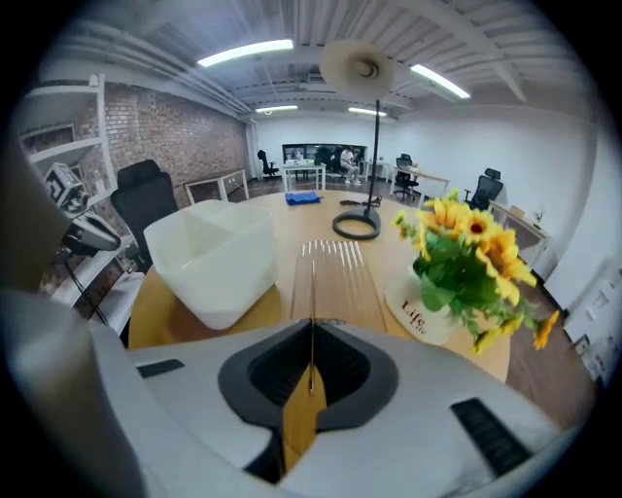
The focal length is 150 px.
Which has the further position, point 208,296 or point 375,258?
point 375,258

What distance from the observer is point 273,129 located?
4.211 m

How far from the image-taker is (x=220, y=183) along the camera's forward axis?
198.9 cm

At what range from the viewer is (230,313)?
0.506 ft

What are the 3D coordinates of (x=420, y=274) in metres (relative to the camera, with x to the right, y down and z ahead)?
(0.136, 0.037, 0.159)

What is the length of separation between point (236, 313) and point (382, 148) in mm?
6245

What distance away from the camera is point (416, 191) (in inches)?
135.26

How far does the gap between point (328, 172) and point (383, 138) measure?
94.45 inches

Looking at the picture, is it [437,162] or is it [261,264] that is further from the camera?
[437,162]

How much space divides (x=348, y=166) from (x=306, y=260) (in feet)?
15.876

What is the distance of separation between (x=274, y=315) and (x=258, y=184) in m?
5.162

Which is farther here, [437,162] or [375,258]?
[437,162]

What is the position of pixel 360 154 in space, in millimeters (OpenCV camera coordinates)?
(1742, -3332, 4722)

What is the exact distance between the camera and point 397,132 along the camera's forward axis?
3.753 metres

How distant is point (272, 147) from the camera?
14.959ft

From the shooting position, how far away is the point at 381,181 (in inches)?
190.37

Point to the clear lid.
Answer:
[330, 278]

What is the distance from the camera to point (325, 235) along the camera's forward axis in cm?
38.2
